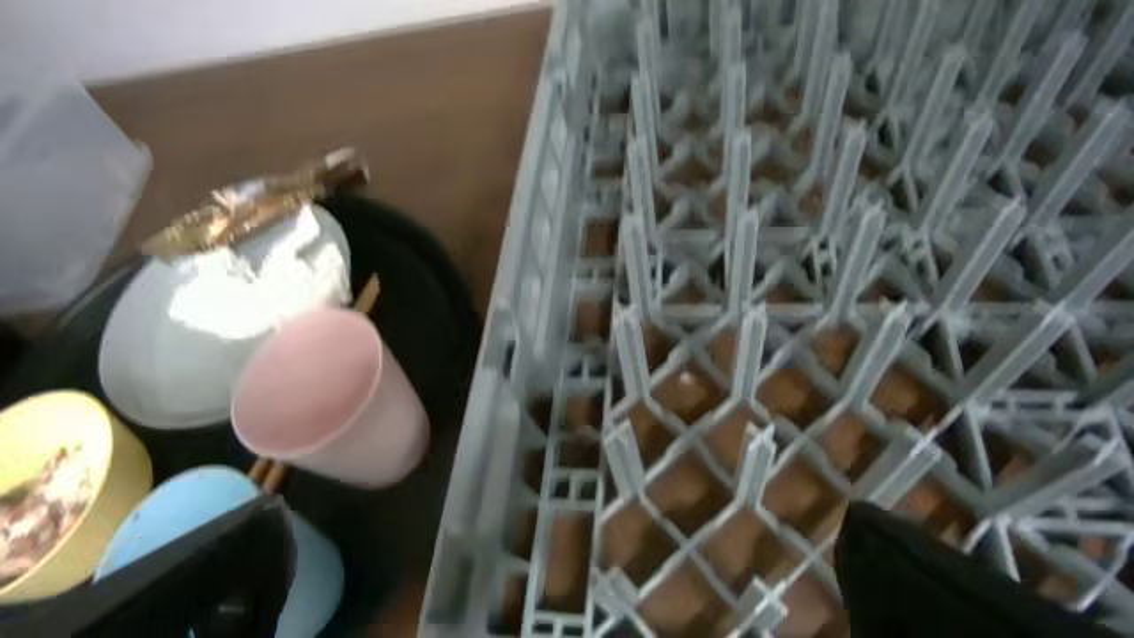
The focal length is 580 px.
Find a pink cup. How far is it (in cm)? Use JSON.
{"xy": [328, 413], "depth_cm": 30.8}
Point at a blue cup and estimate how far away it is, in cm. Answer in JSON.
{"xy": [202, 493], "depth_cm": 25.9}
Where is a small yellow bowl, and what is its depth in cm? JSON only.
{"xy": [57, 422], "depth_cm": 36.4}
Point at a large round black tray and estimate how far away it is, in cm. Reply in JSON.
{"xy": [380, 523], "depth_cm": 31.9}
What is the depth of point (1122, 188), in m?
0.332
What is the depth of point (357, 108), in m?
0.554
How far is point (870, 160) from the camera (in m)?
0.381
